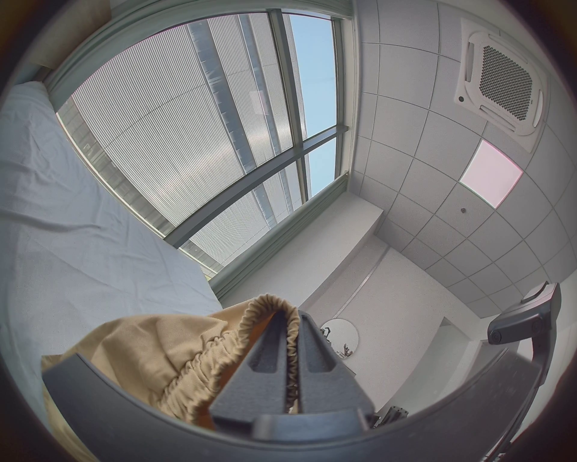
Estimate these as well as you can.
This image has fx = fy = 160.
### Distance to the point at [410, 253] exceeds distance to the point at [269, 93] by how much? A rough figure will do. Reply in plain English.
4ft more distance.

### Distance to the point at [404, 247] exceeds distance to the point at [399, 124] by how much? A rough figure will do. Reply in plain English.
4ft more distance.

### How far is it from the point at [269, 93] over to the point at [251, 199]? A rough figure will do. Reply in plain English.
approx 3ft

### Can you tell if the point at [396, 168] is more than 2.4ft away from the camera?
Yes

### Would you say the point at [251, 199] is behind the point at [217, 158], depth-wise, from the camera's view?
Yes

